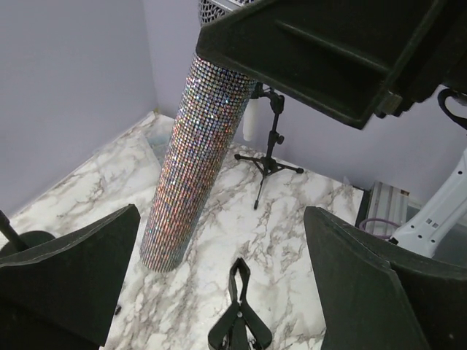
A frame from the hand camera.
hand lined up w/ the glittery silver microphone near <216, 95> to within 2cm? Nope
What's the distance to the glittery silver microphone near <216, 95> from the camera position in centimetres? The glittery silver microphone near <216, 95> lies at roughly 15.5cm from the camera.
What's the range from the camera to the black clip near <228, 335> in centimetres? The camera depth at the black clip near <228, 335> is 23.3cm.
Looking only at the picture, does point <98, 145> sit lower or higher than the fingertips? Point <98, 145> is higher in the picture.
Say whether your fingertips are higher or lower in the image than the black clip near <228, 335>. The fingertips are higher in the image.
